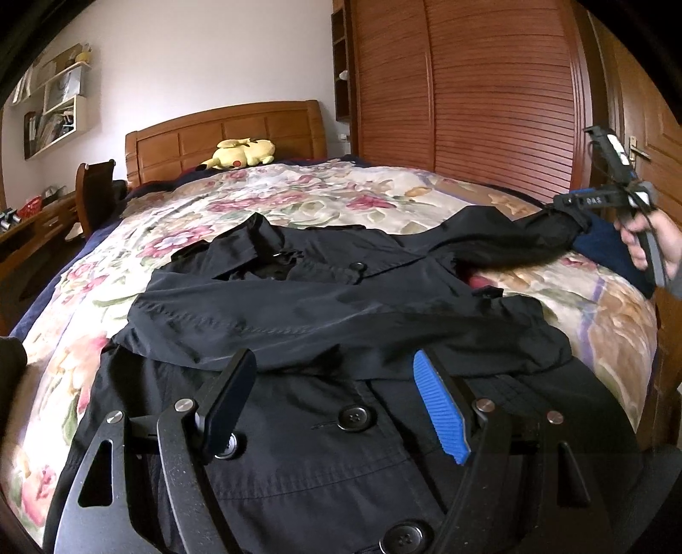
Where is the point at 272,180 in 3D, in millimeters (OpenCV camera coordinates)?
(-297, -519, 1179)

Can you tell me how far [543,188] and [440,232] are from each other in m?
0.630

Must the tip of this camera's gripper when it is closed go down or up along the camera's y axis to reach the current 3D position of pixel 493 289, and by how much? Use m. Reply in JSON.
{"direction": "up", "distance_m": 0.033}

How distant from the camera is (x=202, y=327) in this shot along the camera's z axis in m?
0.258

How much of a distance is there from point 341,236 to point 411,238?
0.420 ft

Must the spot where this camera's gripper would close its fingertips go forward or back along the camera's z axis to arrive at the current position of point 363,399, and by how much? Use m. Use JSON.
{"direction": "forward", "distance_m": 0.051}

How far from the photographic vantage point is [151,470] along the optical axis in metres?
0.119

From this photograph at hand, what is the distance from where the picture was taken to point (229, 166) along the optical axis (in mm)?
1359

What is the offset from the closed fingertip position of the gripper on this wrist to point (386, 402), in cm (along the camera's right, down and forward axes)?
(3.8, 4.8, 4.6)

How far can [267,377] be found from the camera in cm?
20.7

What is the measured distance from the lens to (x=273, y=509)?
10.9 centimetres

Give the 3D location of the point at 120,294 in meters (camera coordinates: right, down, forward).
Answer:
(-0.371, 0.012, 0.349)

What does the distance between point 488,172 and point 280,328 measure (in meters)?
1.000

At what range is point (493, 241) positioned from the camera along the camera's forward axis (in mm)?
397

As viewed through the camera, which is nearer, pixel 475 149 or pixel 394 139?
pixel 475 149

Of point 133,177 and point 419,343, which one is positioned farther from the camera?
point 133,177

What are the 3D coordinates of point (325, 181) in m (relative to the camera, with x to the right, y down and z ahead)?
(-0.033, -0.427, 1.009)

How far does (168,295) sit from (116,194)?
4.725 feet

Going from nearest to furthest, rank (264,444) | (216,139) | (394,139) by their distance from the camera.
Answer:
(264,444) < (394,139) < (216,139)

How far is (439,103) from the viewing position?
887mm

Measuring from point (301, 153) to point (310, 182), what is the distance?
81.5cm

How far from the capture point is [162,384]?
0.193 metres

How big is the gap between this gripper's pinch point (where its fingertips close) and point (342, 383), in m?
0.079

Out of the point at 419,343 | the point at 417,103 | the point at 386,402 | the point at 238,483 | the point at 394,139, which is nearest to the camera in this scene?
the point at 238,483

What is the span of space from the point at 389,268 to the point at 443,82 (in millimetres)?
1043

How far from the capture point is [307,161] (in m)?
1.546
